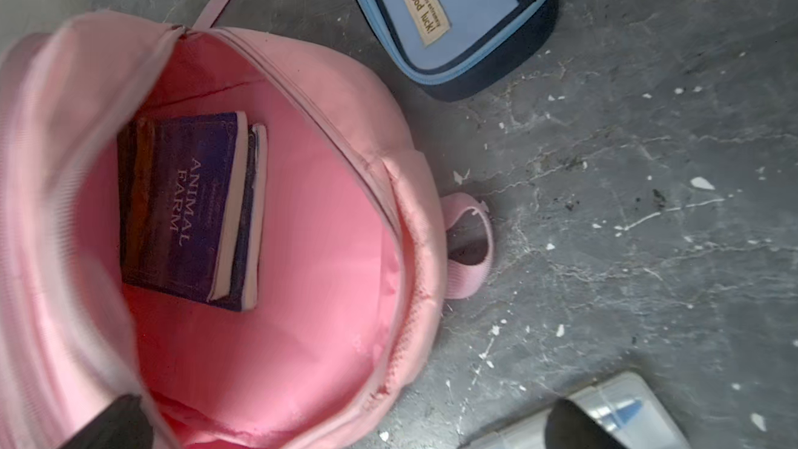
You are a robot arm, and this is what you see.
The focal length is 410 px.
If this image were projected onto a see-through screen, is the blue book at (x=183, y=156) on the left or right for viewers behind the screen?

Right.

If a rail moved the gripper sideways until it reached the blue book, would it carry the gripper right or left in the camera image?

Left.

